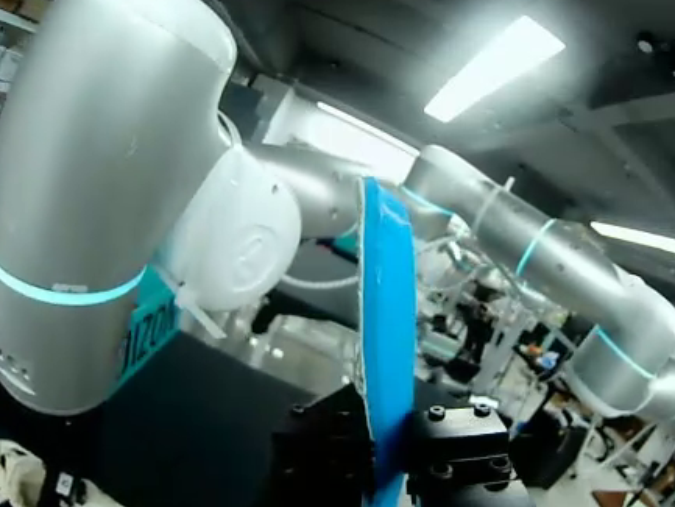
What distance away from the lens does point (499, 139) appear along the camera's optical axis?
3735 millimetres

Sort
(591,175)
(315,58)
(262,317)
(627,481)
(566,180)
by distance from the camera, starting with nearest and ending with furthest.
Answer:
(262,317) < (627,481) < (591,175) < (566,180) < (315,58)

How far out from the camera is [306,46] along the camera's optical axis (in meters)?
4.194

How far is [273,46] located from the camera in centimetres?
394.7

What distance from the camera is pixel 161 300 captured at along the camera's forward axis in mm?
599

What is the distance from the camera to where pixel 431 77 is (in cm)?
345.8

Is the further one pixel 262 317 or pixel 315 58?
pixel 315 58

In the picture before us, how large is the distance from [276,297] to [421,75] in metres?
3.421

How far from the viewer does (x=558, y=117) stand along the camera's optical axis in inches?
97.23

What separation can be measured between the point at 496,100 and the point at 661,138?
6.106ft

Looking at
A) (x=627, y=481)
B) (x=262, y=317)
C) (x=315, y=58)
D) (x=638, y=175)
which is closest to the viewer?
(x=262, y=317)

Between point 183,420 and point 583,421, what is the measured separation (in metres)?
2.206

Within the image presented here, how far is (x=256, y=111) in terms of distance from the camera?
1.728m

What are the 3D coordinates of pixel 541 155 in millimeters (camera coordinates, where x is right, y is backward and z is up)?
(2589, -3544, 1310)

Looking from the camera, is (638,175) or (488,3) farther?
(638,175)

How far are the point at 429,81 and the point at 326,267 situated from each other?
283.2cm

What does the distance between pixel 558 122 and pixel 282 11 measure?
3705mm

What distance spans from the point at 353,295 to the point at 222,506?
151.3 centimetres

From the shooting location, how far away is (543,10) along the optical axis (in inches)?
60.59

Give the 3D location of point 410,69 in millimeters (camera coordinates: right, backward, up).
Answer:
(816, -3523, 2262)

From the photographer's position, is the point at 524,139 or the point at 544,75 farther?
the point at 524,139

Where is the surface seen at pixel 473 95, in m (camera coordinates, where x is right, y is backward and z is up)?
(1.036, -2.261, 1.275)

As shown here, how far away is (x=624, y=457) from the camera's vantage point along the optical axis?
1956 mm
